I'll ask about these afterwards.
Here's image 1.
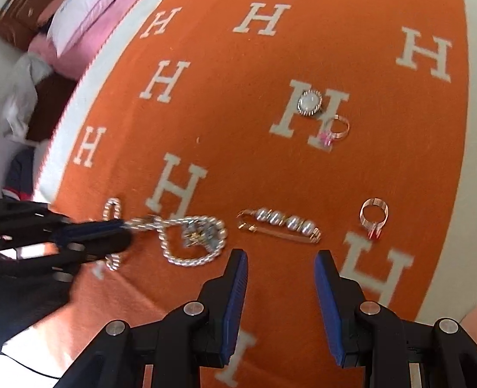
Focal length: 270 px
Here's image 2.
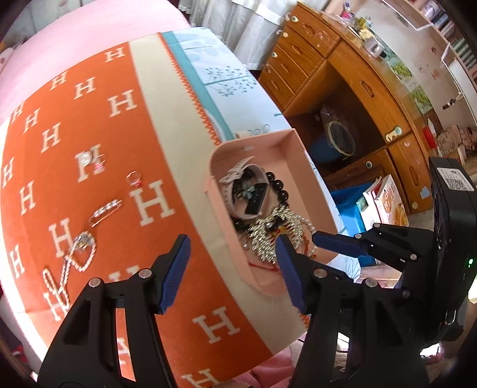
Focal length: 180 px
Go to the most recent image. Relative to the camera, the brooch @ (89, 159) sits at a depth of 19.8 centimetres.
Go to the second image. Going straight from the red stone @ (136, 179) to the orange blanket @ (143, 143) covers 5.3 centimetres.
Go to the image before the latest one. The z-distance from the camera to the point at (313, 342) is 13.7 centimetres.
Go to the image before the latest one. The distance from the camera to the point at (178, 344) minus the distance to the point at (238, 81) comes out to -13.5 centimetres.
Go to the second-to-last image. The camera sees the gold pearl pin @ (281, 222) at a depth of 16.0 centimetres.
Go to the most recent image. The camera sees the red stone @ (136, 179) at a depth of 21.1 centimetres.
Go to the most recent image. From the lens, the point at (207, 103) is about 27.0 centimetres away.
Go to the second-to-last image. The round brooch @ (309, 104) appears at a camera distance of 17.1 centimetres.
